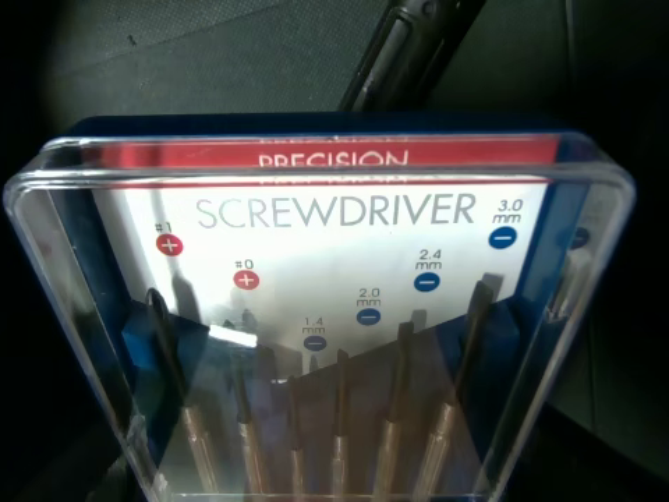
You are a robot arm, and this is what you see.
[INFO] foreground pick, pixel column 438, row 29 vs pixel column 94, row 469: Pixel column 94, row 469.
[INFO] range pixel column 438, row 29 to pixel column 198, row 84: 66 millimetres.
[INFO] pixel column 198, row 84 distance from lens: 125 millimetres.
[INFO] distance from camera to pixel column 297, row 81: 124 millimetres.
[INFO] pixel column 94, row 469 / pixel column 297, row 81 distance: 102 millimetres.
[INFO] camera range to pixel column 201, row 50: 122 millimetres.
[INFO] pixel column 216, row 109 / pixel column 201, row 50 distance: 16 millimetres.
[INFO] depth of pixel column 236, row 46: 121 millimetres.
